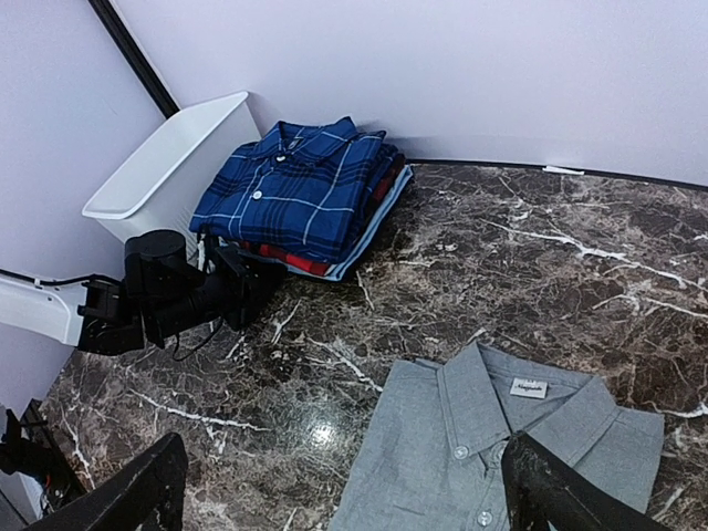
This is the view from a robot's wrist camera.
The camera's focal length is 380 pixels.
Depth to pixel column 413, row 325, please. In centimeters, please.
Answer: ~41.8 cm
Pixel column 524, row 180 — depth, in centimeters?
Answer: ~49.4 cm
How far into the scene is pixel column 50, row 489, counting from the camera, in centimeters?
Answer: ~41.2 cm
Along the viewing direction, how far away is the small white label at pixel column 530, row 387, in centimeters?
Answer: ~30.0 cm
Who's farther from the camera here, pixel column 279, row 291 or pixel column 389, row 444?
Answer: Pixel column 279, row 291
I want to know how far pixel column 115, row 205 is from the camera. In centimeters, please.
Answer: ~69.5 cm
